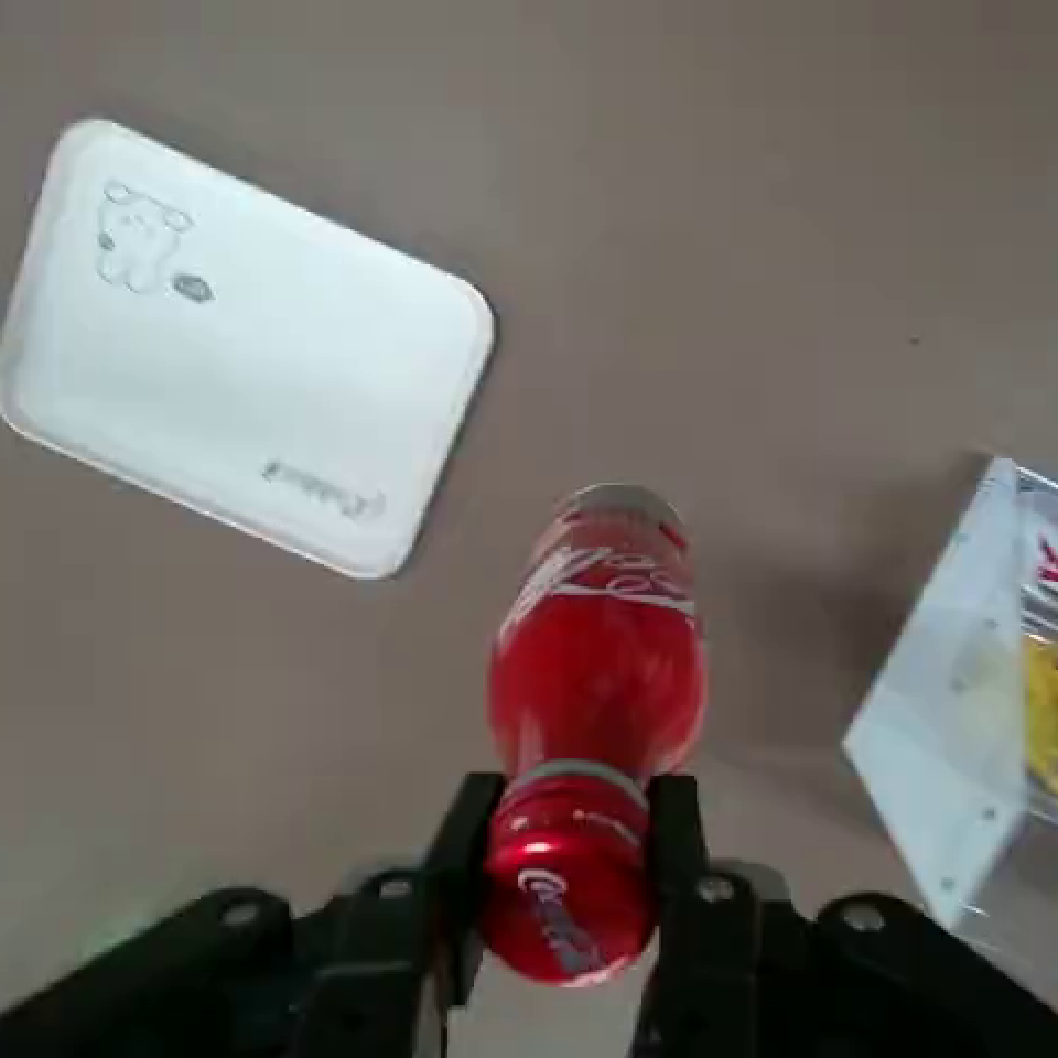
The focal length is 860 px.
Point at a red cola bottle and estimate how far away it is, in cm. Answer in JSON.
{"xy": [596, 651], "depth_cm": 17.2}
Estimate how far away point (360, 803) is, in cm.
65.4
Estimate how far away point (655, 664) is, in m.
0.175
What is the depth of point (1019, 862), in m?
0.429
